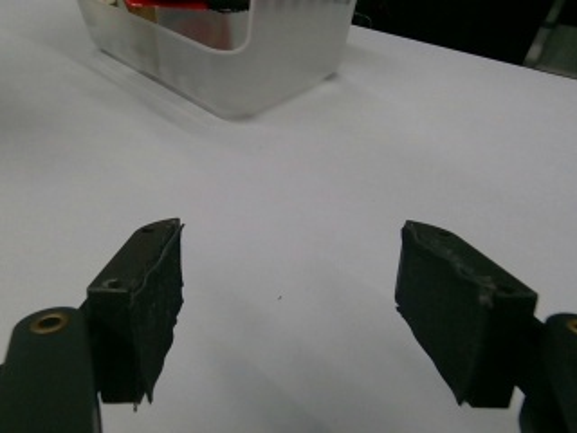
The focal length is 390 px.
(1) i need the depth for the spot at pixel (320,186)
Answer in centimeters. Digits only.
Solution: 23.6
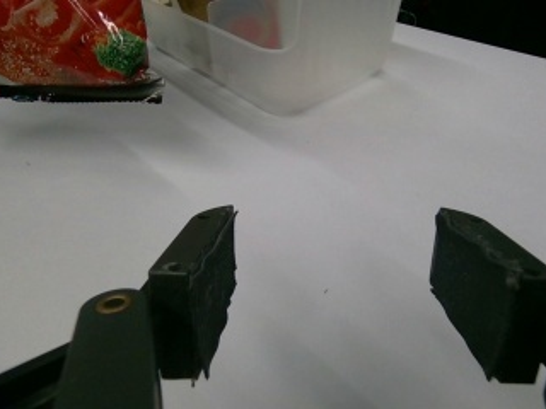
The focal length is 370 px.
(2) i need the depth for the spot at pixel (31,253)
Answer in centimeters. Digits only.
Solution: 19.6
